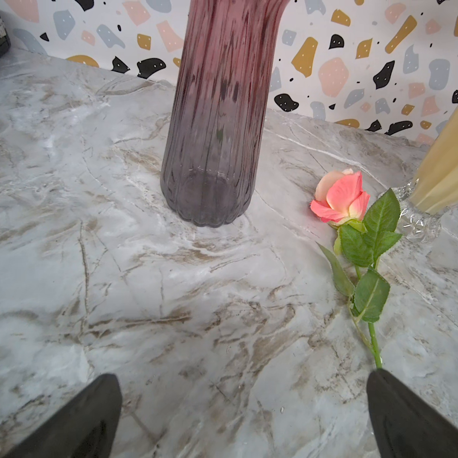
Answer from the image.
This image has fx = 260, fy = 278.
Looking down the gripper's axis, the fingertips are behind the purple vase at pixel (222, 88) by 15.6 cm.
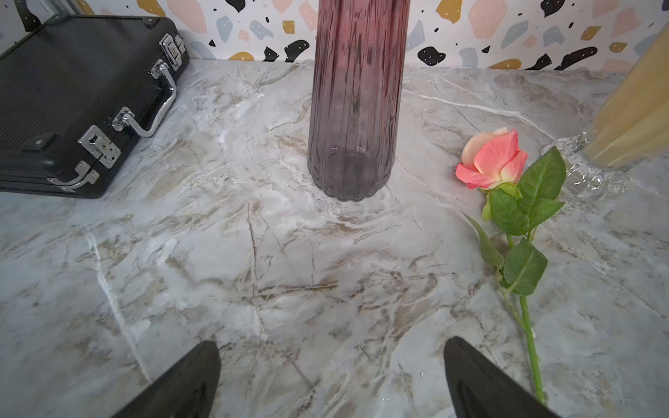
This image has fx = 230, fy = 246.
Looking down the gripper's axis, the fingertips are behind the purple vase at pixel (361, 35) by 13.4 cm.
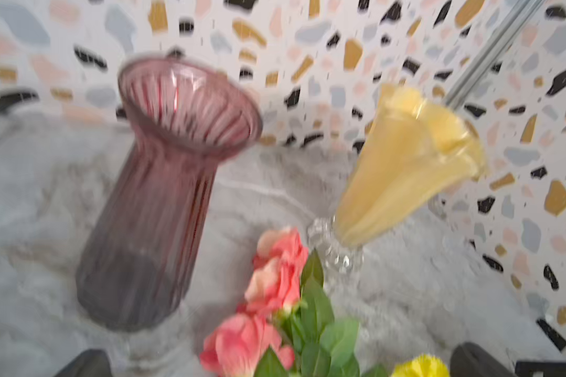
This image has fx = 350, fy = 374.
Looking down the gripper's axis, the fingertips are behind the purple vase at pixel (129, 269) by 15.5 cm.
